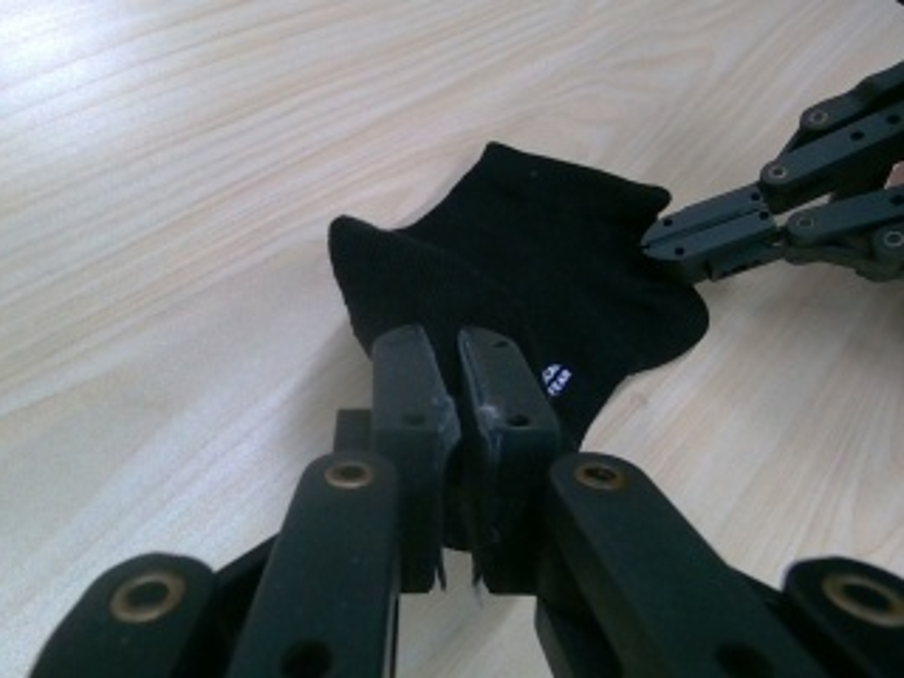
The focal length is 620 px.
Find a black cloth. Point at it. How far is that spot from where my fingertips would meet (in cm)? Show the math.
Where the fingertips would meet: pixel (433, 380), depth ≈ 11.4 cm
Black cloth: pixel (521, 261), depth ≈ 21.6 cm
Forward = object depth - fingertip depth = 21.6 - 11.4 = 10.2 cm
Right of the fingertips ≈ 3.9 cm
Down from the fingertips ≈ -3.5 cm
Straight-line distance = √(forward² + right² + down²) = √(10.2² + 3.9² + (-3.5)²) = 11.5 cm
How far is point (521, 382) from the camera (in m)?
0.089
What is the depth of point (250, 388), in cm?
17.6
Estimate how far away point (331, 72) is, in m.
0.244
